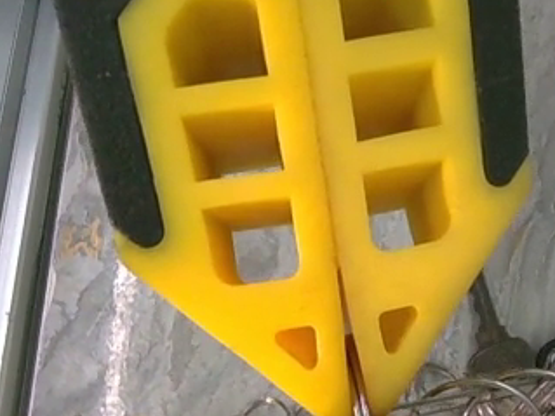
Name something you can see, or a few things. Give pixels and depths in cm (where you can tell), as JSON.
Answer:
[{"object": "keys", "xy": [494, 322], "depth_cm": 24.5}, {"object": "keyring", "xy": [362, 409]}]

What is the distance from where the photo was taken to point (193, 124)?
0.082 metres

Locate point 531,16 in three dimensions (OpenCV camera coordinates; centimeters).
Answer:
(11.1, -8.4, 28.6)

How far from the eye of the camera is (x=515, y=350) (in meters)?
0.241

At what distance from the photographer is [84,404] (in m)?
0.253

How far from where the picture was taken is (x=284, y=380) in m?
0.086

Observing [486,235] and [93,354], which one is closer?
[486,235]

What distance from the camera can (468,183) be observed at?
82mm

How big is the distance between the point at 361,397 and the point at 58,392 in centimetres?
19.4

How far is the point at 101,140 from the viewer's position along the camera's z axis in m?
0.081

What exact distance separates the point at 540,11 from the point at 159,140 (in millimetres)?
256

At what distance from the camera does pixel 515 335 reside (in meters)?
0.243

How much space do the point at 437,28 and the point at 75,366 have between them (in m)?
0.216

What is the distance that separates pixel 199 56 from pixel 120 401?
7.57 inches

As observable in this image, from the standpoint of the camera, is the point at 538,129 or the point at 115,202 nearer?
the point at 115,202

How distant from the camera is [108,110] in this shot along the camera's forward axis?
0.263 ft

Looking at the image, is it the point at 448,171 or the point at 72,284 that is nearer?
the point at 448,171

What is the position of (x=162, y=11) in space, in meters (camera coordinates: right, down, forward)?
(-0.013, -0.022, 0.078)
